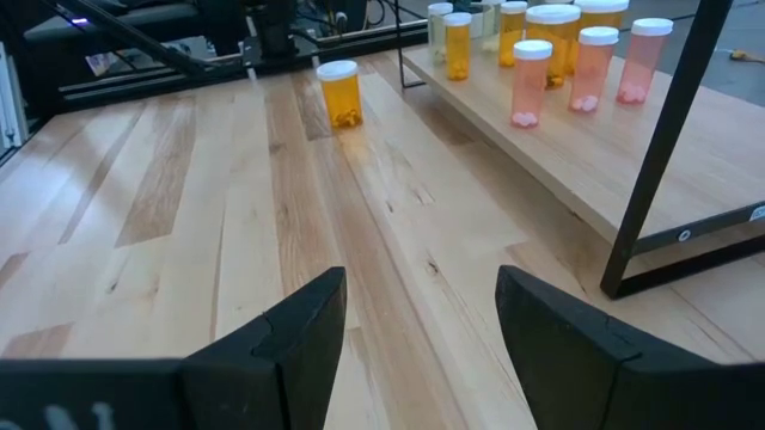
At what distance from the camera does the orange medicine bottle @ x=337, y=93 appear in cm? 43.4 cm
Looking at the orange medicine bottle @ x=337, y=93, how wide is it in cm? 4.0 cm
Find the distance between the shelf @ x=562, y=161 and the camera. Answer in cm. 26.9 cm
